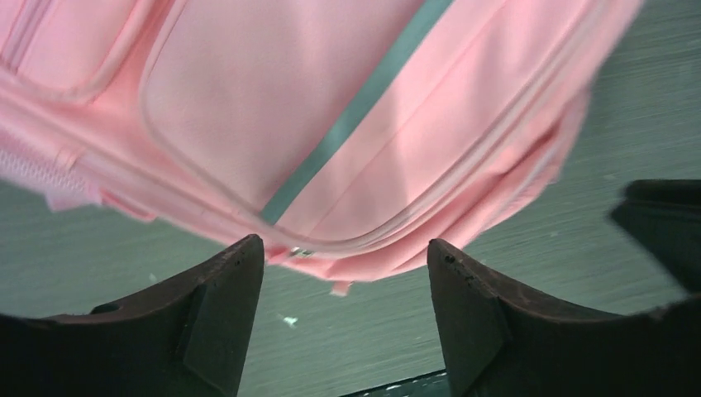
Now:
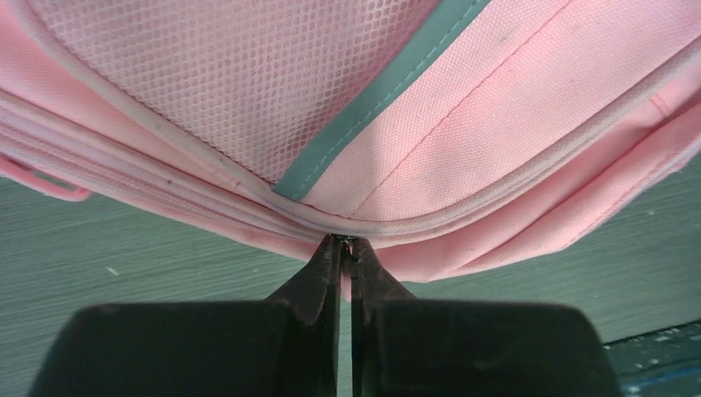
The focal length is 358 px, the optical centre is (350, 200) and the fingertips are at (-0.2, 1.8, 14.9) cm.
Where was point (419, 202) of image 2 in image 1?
[351, 229]
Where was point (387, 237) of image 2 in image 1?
[332, 249]
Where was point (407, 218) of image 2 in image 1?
[344, 240]
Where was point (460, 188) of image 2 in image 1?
[375, 219]
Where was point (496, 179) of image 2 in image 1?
[396, 213]
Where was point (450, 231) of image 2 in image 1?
[373, 250]
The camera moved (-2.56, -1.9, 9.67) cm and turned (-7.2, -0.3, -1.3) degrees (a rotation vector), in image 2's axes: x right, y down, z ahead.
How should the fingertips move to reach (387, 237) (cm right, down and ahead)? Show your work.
Same point in image 1: (332, 249)
Lens distortion: small
Corrected for the turn = (332, 249) rotated by (7.2, 0.3, 1.3) degrees = (333, 203)
Disparity in x = 333 - 387 = -54 px
Pixels from centre = 333 - 350 = -17 px
Depth = (focal length · move right - pixels from centre · move ahead) / disparity = (358 · (-2.56) - (-17) · 9.67) / (-54) = (-916.48 - (-164.39)) / (-54) = -752.09 / (-54) = 13.9 cm
Right of the camera = (x - centre x) · depth / focal length = (387 - 350) · 13.9 / 358 = 1.4 cm
Down from the camera = (y - centre y) · depth / focal length = (237 - 200) · 13.9 / 358 = 1.4 cm
Offset = (right, down, depth) - fingertips = (1.4, 1.4, 13.9) - (-0.2, 1.8, 14.9) = (1.6, -0.4, -1.0) cm
If I closed now, would that point be between the fingertips? maybe
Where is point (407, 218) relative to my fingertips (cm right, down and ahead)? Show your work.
Same point in image 1: (344, 240)
Lens distortion: small
Corrected for the turn = (344, 240) rotated by (7.2, 0.3, 1.3) degrees = (346, 195)
Disparity in x = 346 - 407 = -61 px
Pixels from centre = 346 - 350 = -4 px
Depth = (focal length · move right - pixels from centre · move ahead) / disparity = (358 · (-2.56) - (-4) · 9.67) / (-61) = (-916.48 - (-38.68)) / (-61) = -877.8 / (-61) = 14.4 cm
Right of the camera = (x - centre x) · depth / focal length = (407 - 350) · 14.4 / 358 = 2.3 cm
Down from the camera = (y - centre y) · depth / focal length = (218 - 200) · 14.4 / 358 = 0.7 cm
Offset = (right, down, depth) - fingertips = (2.3, 0.7, 14.4) - (-0.2, 1.8, 14.9) = (2.5, -1.1, -0.5) cm
If I closed now, would that point be between the fingertips? maybe
